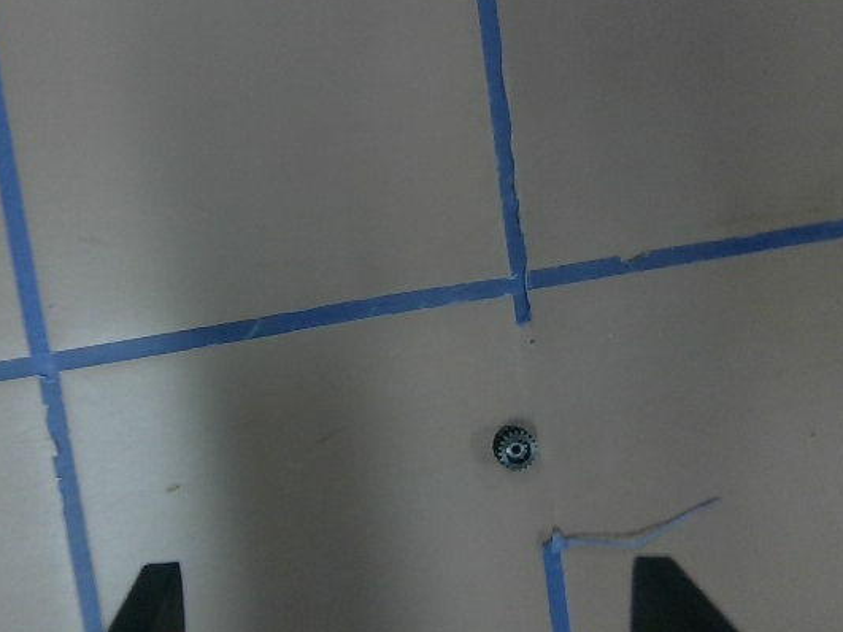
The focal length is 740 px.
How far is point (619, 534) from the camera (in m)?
0.399
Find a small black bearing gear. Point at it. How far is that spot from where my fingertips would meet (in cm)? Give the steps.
Where the fingertips would meet: at (402, 575), depth ≈ 16.0 cm
Small black bearing gear: at (516, 447), depth ≈ 38.6 cm
Forward = object depth − fingertip depth = 38.6 − 16.0 = 22.6 cm
Right of the fingertips ≈ 7.7 cm
Down from the fingertips ≈ 1.4 cm
Straight-line distance = √(forward² + right² + down²) = √(22.6² + 7.7² + 1.4²) = 23.9 cm
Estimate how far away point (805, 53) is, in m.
0.386
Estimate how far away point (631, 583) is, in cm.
40.3
